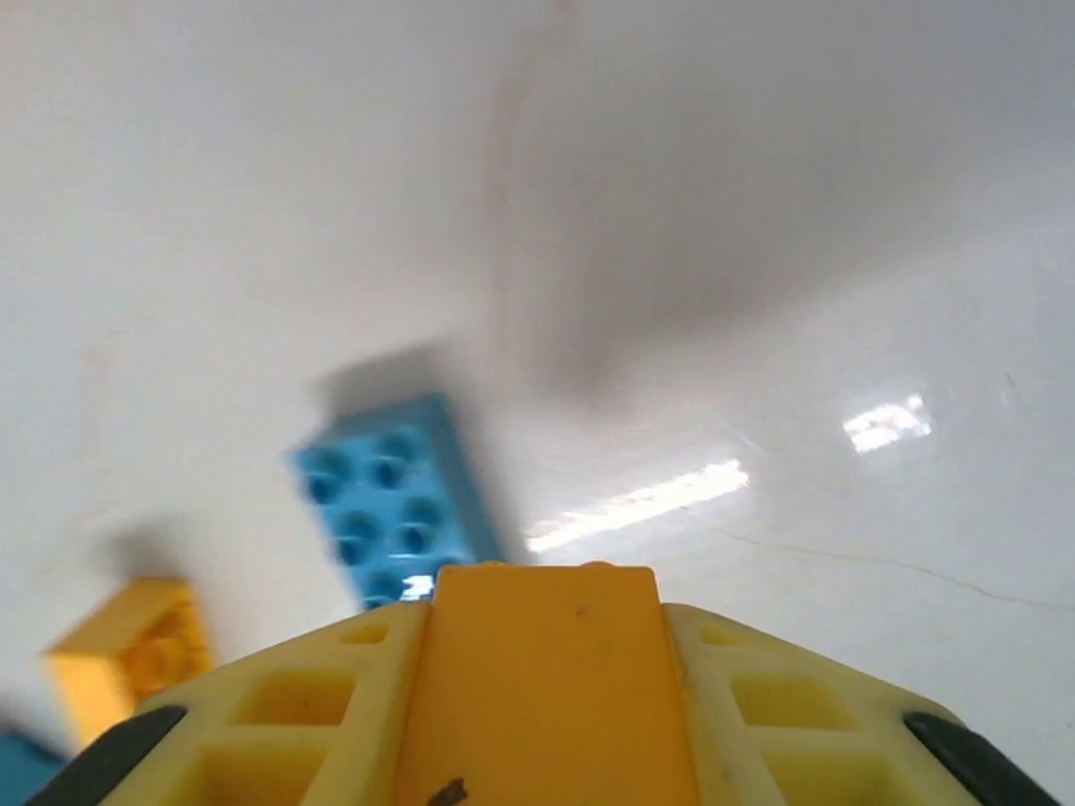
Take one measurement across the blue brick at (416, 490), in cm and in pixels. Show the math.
True size ≈ 3.5 cm
Edge pixels: (325, 528), (473, 468)
Apparent size = √((473 − 325)² + (528 − 468)²) = 160 px
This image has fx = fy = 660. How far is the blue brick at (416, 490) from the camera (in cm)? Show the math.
Depth = focal length × true size / apparent size = 660 × 3.5 / 160 = 14.4 cm
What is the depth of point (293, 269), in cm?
14.7
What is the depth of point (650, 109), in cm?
12.4
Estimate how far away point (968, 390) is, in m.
0.13
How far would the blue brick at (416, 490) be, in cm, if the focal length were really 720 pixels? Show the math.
Depth = focal length × true size / apparent size = 720 × 3.5 / 160 = 15.8 cm
